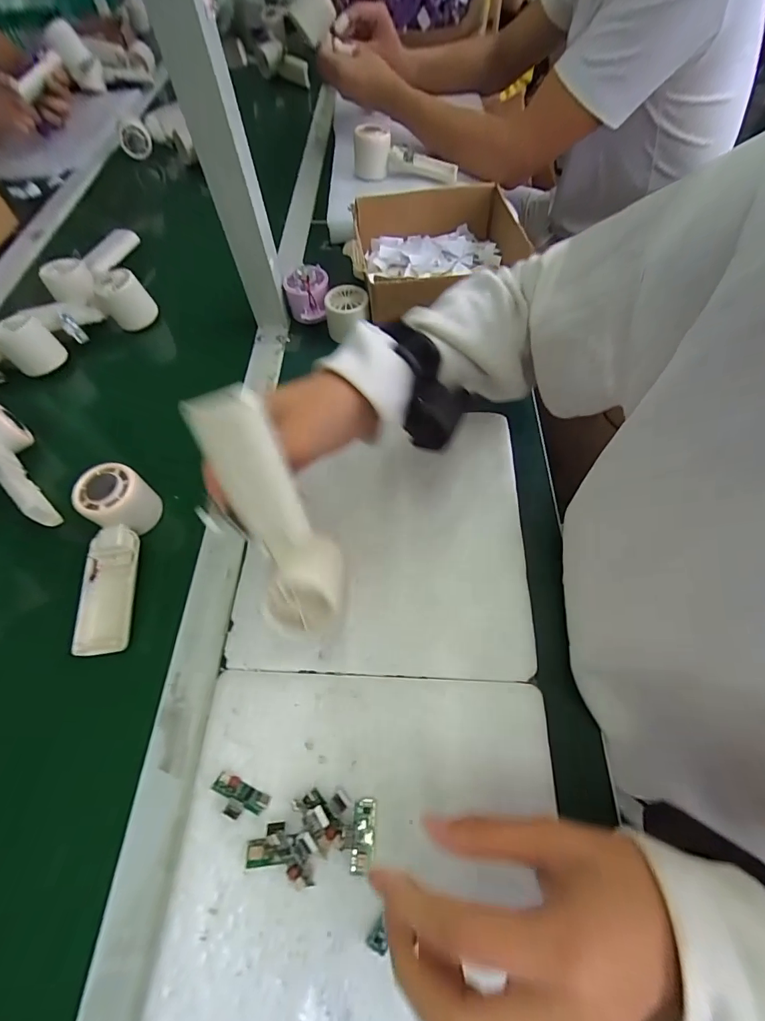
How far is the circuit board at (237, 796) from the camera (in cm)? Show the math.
Edges: (213, 782), (262, 812)
Physical span ≈ 3.9 cm
Span in pixels = sqrt((262 - 213)^2 + (812 - 782)^2) = 57 px
Focal length ≈ 420 px
Depth = focal length * physical span / span in pixels = 420 * 3.9 / 57 = 28.7 cm
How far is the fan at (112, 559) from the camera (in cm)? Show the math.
Edges: (114, 462), (114, 654)
Physical span ≈ 17.1 cm
Span in pixels = 654 - 462 = 192 px
Depth = focal length * physical span / span in pixels = 420 * 17.1 / 192 = 37.4 cm
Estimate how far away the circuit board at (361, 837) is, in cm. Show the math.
Edges: (364, 797), (360, 876)
Physical span ≈ 5.1 cm
Span in pixels = sqrt((364 - 360)^2 + (876 - 797)^2) = 79 px
Depth = focal length * physical span / span in pixels = 420 * 5.1 / 79 = 27.1 cm
